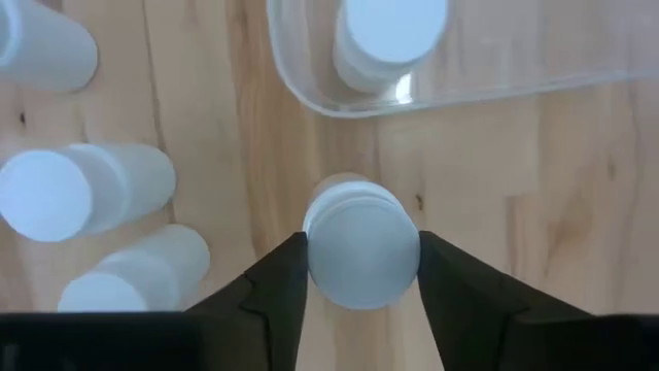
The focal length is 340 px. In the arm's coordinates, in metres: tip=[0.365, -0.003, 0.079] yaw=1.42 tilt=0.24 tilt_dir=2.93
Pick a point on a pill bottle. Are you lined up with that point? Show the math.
Pill bottle: at (359, 242)
Where the gripper would land: (361, 246)
Offset right in the picture: about -0.001 m
Offset up in the picture: about 0.003 m
Picture right, in the arm's axes = (cos(yaw), sin(yaw)) = (cos(1.42), sin(1.42)) = (0.150, 0.989)
Picture up, in the arm's axes = (-sin(yaw), cos(yaw)) = (-0.989, 0.150)
Move = offset right * picture right + offset up * picture up = -0.001 * (0.150, 0.989) + 0.003 * (-0.989, 0.150) = (-0.003, -0.001) m
Target = tip + move = (0.365, -0.003) + (-0.003, -0.001) = (0.362, -0.004) m
Length of the move = sqrt((-0.003)^2 + (-0.001)^2) = 0.003 m
Lined up (within 0.02 m)? 0.003 < 0.02, so yes
